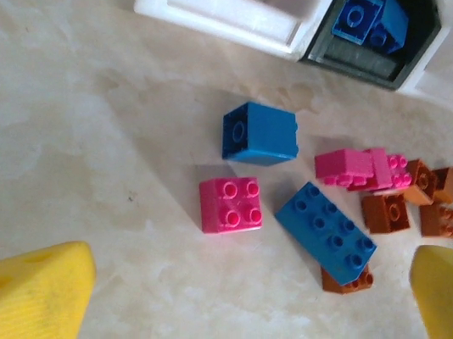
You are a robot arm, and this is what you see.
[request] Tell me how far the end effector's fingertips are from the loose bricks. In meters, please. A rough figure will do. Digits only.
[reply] 0.14
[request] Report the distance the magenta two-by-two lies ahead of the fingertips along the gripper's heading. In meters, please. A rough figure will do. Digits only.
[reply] 0.09
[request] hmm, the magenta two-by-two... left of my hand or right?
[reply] left
